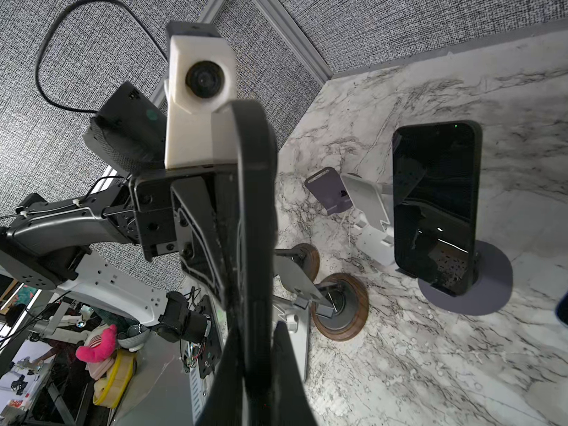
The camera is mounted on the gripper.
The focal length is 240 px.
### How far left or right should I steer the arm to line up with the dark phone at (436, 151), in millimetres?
163 mm to the right

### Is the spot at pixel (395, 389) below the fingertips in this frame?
yes

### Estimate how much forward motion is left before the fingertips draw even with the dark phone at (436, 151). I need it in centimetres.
13.7 cm

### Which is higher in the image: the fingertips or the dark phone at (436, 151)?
the dark phone at (436, 151)

